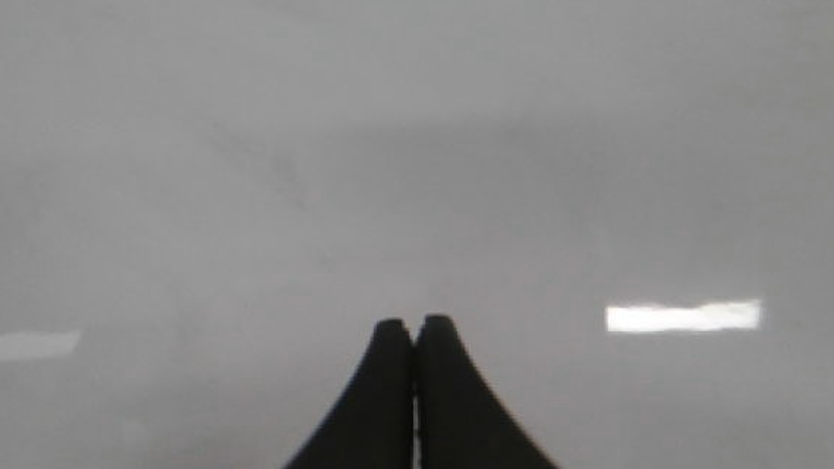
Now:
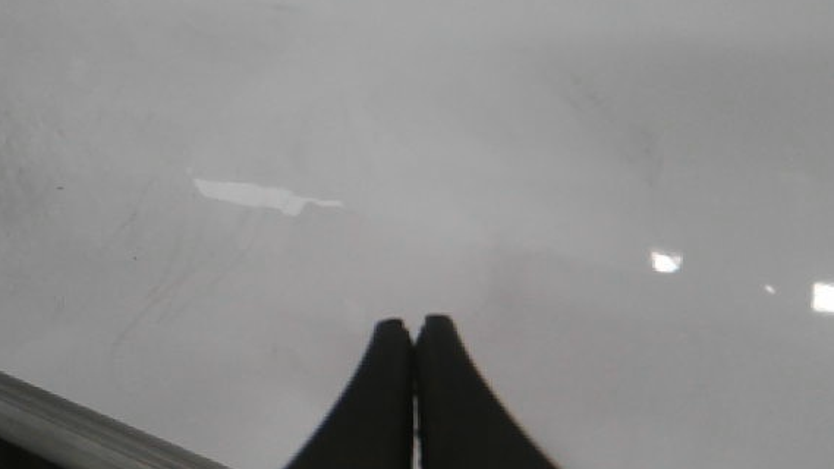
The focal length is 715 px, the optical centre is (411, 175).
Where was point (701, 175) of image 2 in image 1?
[334, 187]
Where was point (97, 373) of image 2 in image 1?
out of view
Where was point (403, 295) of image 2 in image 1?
[89, 371]
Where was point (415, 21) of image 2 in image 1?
[58, 97]
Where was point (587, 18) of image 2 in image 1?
[214, 68]
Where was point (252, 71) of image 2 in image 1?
out of view
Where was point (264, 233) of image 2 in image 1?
out of view
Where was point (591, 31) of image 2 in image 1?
[221, 79]
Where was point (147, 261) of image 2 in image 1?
out of view
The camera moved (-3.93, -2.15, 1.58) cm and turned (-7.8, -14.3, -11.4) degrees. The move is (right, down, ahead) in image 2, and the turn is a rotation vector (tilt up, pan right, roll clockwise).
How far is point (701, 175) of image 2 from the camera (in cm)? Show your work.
In image 1: (334, 187)
Lens distortion: small
Corrected for the turn = (334, 187) rotated by (7.8, 14.3, 11.4) degrees = (522, 91)
Shift in x = 522 - 701 = -179 px
Pixels from centre = 522 - 411 = 111 px
Depth = (focal length * move right - pixels from centre * move ahead) / shift = (715 * (-3.93) - 111 * 1.58) / (-179) = (-2809.95 - 175.38) / (-179) = -2985.33 / (-179) = 16.7 cm
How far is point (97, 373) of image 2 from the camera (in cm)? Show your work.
In image 1: out of view, so can't triangulate
Depth ~ 24.5 cm
